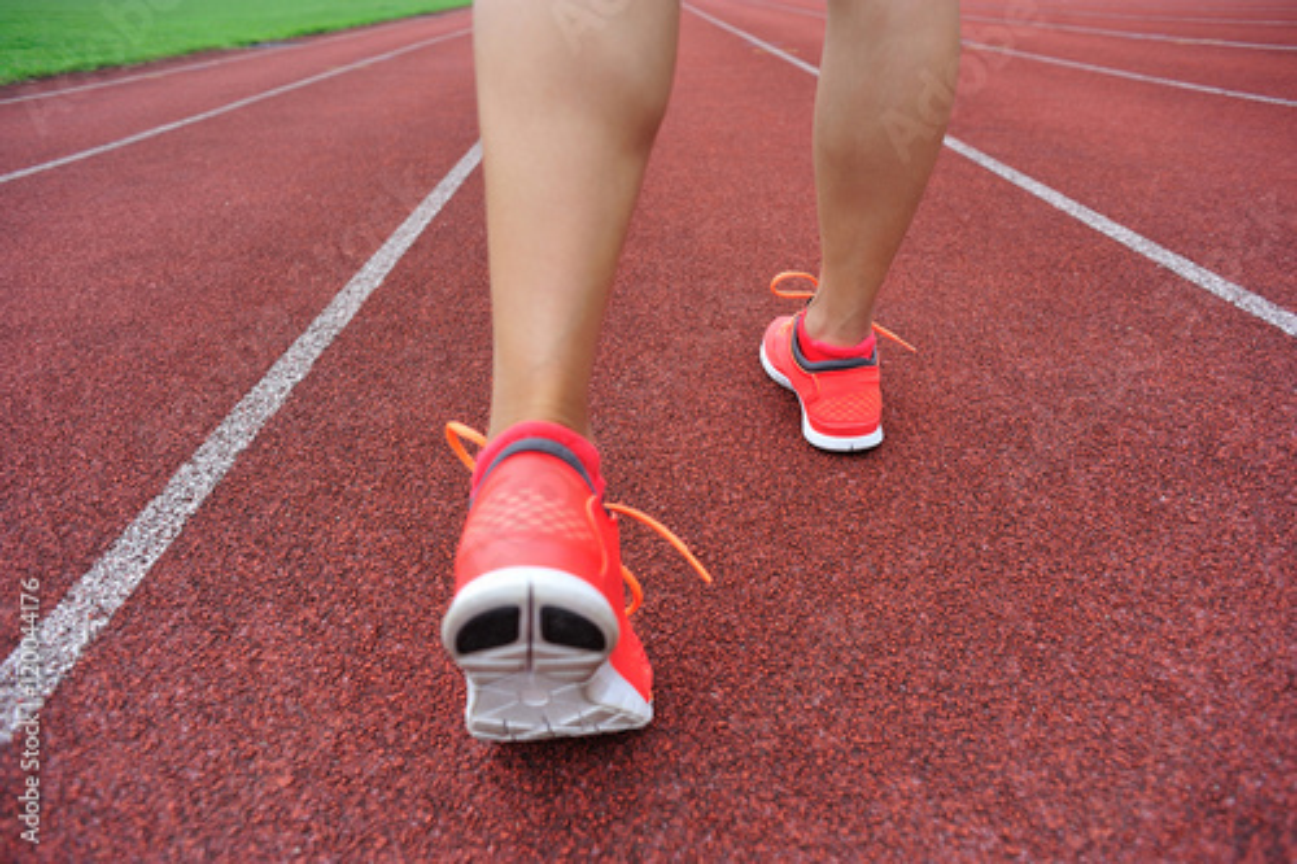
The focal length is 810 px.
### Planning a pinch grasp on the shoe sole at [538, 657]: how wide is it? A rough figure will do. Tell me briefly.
The real-world width of the shoe sole at [538, 657] is close to 89 millimeters.

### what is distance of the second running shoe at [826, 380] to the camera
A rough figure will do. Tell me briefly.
Looking through the camera, the second running shoe at [826, 380] is about 619 millimeters away.

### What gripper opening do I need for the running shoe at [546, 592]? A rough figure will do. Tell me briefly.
Width-wise, the running shoe at [546, 592] comes in at 108 millimeters.

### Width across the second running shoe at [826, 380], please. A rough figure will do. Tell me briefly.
The breadth of the second running shoe at [826, 380] is about 88 millimeters.

